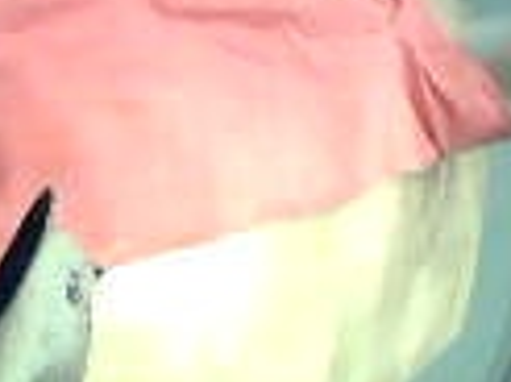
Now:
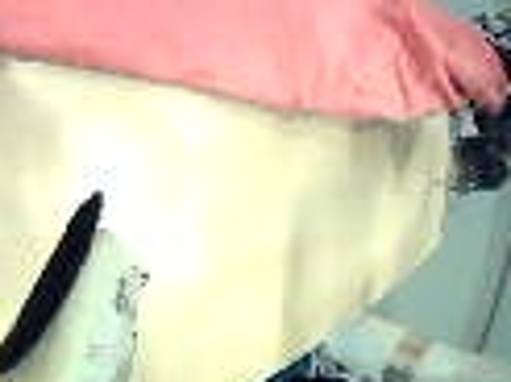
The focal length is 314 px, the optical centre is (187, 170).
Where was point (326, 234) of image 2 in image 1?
[370, 346]
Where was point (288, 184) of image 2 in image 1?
[349, 314]
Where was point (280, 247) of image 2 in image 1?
[335, 362]
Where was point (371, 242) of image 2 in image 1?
[404, 345]
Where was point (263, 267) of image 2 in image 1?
[320, 379]
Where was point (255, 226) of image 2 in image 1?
[320, 350]
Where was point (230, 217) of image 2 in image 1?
[304, 347]
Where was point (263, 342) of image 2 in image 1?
out of view
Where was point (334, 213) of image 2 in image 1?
[379, 329]
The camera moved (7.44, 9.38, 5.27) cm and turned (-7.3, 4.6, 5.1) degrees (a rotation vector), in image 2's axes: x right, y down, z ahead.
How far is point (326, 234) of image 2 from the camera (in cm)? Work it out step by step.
In image 1: (370, 346)
Lens distortion: too large to triangulate
Depth by eye ≈ 34.0 cm
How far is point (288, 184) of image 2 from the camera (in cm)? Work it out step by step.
In image 1: (349, 314)
Lens distortion: too large to triangulate
Depth by eye ≈ 29.5 cm
